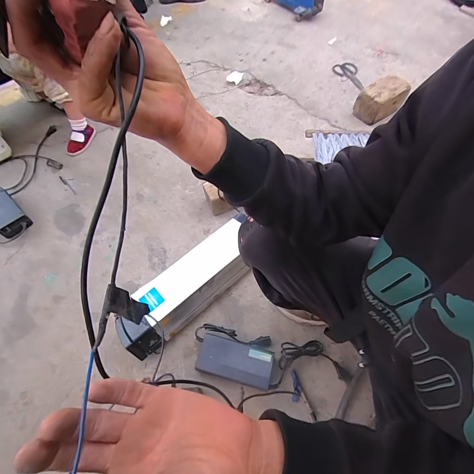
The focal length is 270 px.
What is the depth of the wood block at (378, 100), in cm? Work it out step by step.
Edges: (355, 117), (406, 81)
True size ~ 25.8 cm
Size in the image = sqrt((406 - 355)**2 + (117 - 81)**2) = 62 px
Distance from the camera = focal length * true size / size in the image = 270 * 25.8 / 62 = 112.4 cm
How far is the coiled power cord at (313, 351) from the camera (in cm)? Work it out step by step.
Edges: (273, 385), (350, 379)
True size ~ 19.5 cm
Size in the image = sqrt((350 - 273)**2 + (385 - 379)**2) = 77 px
Distance from the camera = focal length * true size / size in the image = 270 * 19.5 / 77 = 68.4 cm
